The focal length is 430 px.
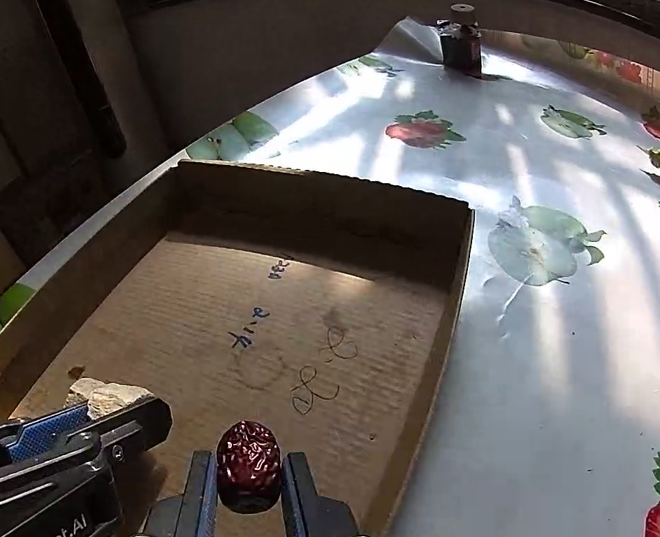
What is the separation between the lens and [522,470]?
154mm

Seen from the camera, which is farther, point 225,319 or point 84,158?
point 84,158

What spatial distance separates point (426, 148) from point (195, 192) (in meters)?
0.199

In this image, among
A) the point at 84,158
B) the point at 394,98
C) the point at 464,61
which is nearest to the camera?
the point at 394,98

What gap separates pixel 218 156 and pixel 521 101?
360 millimetres

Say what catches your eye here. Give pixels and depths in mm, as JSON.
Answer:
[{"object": "small dark jar", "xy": [461, 40], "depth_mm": 519}, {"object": "dark red wrinkled date", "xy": [249, 464], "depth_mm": 106}, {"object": "fruit-print cloth", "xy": [563, 359], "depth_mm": 193}]

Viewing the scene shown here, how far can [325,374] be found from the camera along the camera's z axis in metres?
0.192

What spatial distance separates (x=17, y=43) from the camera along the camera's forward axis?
1256mm

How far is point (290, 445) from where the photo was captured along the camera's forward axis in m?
0.166

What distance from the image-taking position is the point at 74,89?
1.497 m

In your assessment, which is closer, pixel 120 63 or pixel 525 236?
pixel 525 236

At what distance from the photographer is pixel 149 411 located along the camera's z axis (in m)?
0.148

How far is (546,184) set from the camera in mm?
313

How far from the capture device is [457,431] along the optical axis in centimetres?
17.0

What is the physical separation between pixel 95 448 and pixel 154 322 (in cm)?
12.9

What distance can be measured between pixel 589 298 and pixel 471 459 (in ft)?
0.428

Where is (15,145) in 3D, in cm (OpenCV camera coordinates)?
(-128.3, -60.8, 142.7)

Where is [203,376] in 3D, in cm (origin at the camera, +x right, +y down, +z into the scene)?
(-6.0, 5.1, 19.4)
